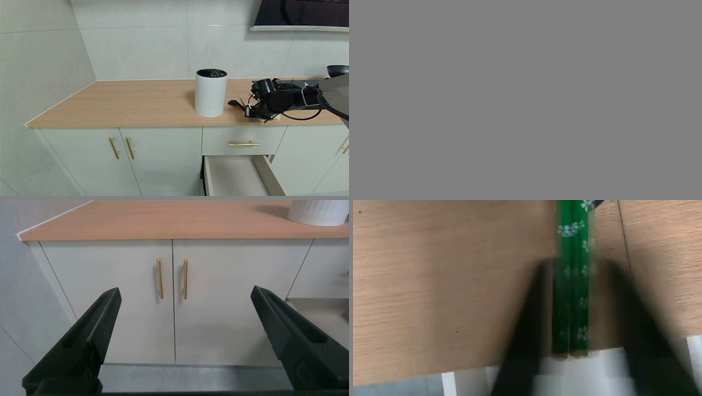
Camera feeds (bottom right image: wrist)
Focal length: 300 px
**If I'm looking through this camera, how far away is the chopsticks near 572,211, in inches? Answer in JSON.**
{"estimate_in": 4.4}

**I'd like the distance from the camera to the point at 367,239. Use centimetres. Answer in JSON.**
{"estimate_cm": 15.1}

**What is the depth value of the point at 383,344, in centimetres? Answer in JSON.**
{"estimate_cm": 14.7}

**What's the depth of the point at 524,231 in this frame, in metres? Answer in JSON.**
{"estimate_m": 0.139}

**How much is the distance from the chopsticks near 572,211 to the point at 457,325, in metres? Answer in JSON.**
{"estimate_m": 0.073}

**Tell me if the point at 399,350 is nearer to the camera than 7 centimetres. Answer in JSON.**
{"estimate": false}

